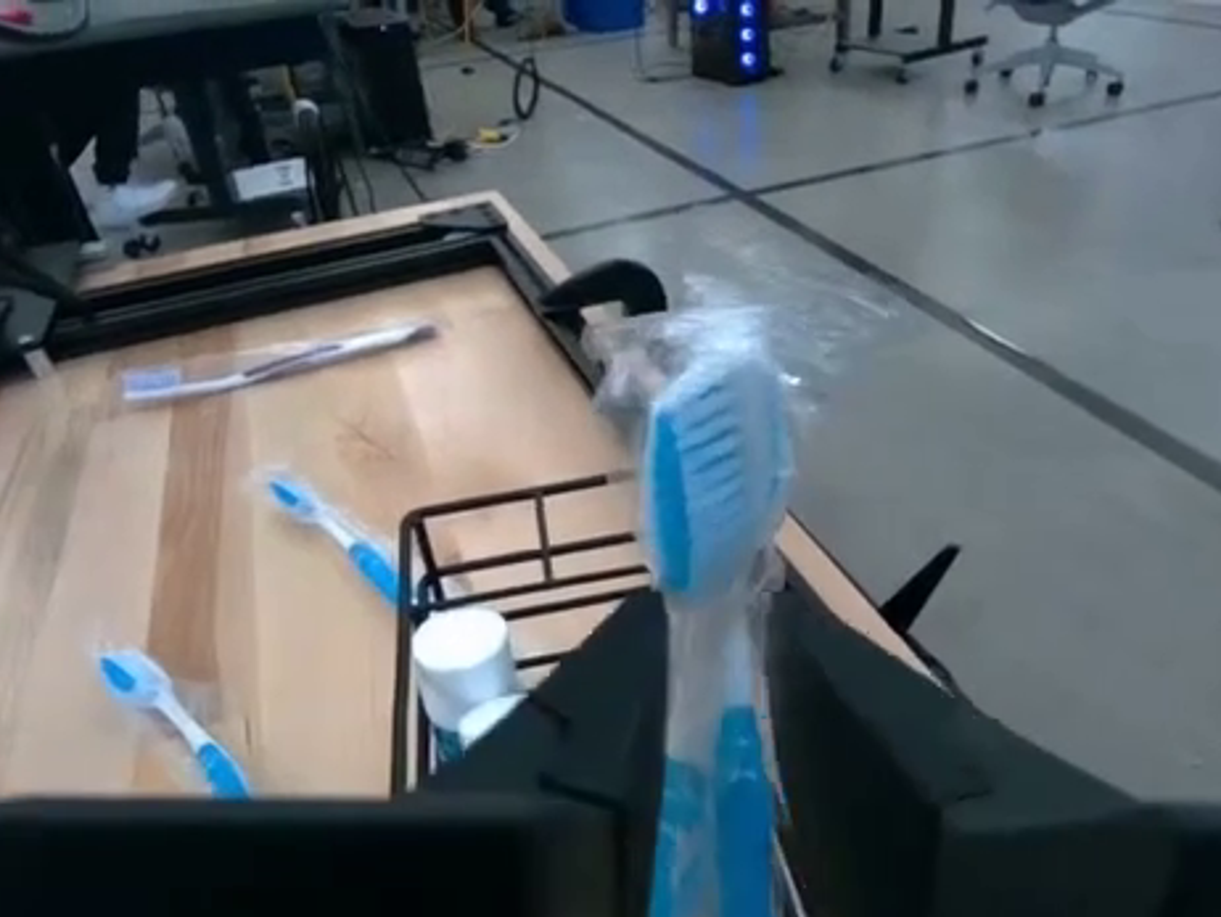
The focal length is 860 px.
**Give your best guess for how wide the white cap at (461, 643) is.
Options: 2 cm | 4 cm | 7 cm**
2 cm

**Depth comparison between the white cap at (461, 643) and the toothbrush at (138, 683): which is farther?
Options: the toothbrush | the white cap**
the toothbrush

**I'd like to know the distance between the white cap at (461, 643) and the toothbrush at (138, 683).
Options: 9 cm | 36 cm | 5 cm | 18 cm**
18 cm

